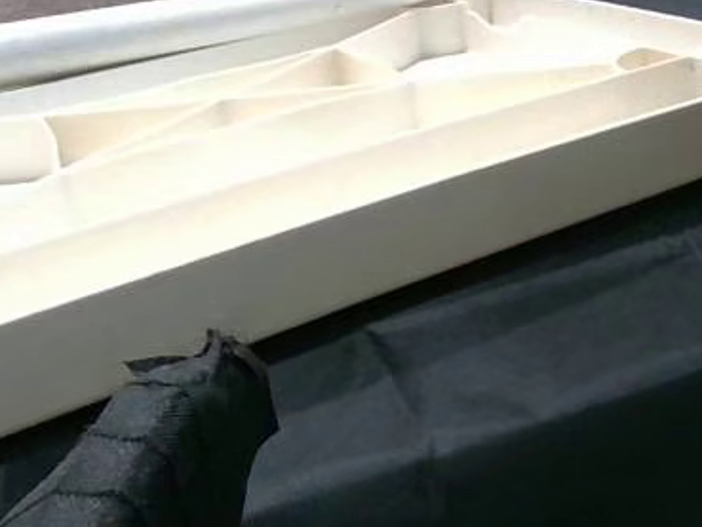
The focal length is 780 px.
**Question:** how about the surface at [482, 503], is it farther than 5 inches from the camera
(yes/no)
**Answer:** yes

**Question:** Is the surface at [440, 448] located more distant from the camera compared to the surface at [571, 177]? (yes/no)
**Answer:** no

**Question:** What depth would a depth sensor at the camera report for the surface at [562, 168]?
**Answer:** 9.3 inches

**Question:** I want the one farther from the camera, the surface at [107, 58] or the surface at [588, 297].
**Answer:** the surface at [107, 58]

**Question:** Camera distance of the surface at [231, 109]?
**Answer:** 13.9 inches

